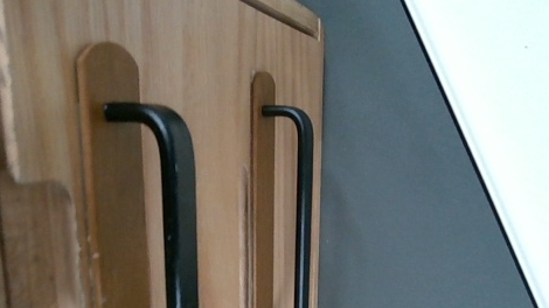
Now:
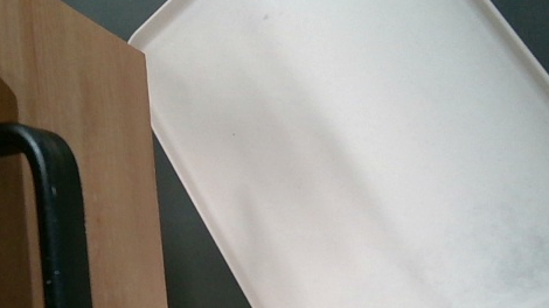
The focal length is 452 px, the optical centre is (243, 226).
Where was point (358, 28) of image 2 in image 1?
out of view
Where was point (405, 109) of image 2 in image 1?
out of view
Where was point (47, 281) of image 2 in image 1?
moved
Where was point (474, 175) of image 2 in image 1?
out of view
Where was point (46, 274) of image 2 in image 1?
moved
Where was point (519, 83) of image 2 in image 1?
out of view
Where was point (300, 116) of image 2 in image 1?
out of view
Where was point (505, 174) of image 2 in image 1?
out of view
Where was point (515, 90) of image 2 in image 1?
out of view
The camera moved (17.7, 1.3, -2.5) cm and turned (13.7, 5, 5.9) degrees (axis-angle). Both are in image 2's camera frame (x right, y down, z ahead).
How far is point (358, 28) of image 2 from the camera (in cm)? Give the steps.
In image 1: out of view, so can't triangulate
Depth ≈ 35.0 cm
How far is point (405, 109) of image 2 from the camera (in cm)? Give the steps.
In image 1: out of view, so can't triangulate
Depth ≈ 33.9 cm
